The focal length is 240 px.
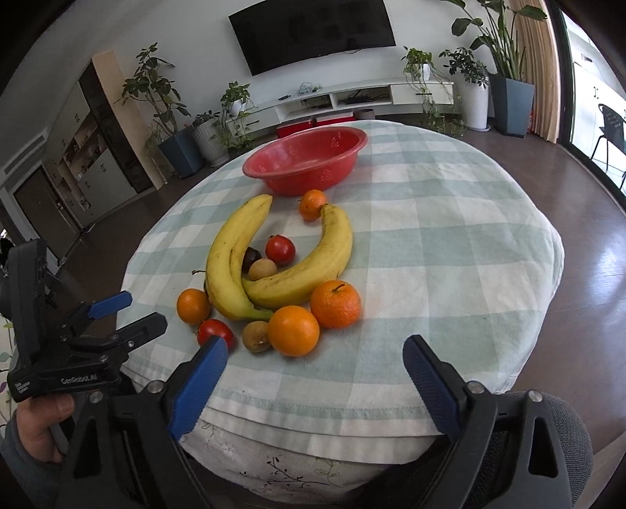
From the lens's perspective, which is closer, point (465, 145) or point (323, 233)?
point (323, 233)

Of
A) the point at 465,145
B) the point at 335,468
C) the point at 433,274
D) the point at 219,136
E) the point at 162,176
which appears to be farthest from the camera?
the point at 162,176

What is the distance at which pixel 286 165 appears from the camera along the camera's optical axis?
0.40 m

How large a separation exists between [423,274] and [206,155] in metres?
2.56

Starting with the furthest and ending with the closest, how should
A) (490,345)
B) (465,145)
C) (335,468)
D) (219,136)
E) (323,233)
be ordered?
(219,136)
(465,145)
(323,233)
(490,345)
(335,468)

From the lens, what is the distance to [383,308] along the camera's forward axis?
187mm

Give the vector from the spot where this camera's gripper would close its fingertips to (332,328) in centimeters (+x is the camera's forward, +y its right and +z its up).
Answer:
(5.8, 1.4, -0.9)

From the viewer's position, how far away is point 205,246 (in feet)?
1.06

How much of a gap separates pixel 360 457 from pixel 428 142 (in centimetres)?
48.4

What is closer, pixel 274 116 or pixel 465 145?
pixel 465 145

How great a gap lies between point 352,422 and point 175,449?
114 millimetres

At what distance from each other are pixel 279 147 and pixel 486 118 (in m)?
2.10

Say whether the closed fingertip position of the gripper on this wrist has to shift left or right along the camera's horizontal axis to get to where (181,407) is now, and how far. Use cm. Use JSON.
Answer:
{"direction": "left", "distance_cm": 4.6}

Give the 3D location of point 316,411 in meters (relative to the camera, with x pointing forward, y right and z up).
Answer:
(0.142, 0.002, -0.093)

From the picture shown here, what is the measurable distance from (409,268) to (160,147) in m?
2.86

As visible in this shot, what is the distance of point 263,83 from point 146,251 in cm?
224.3

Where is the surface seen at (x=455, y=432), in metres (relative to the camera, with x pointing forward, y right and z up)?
(0.053, 0.045, -0.050)

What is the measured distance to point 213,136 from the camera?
76.35 inches

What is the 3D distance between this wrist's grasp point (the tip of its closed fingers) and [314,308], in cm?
4.9

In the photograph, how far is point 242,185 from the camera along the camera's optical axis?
43.1cm

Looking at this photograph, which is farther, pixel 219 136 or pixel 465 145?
pixel 219 136

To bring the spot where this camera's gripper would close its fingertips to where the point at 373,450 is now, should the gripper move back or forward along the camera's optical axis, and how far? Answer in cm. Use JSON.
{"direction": "back", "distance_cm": 2.1}

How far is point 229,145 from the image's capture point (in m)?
2.00

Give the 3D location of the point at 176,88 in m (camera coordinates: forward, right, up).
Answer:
(1.704, -1.496, 1.997)

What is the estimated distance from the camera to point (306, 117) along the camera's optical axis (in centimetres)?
189.4

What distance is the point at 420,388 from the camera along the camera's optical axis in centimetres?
8.5

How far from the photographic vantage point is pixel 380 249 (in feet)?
0.76
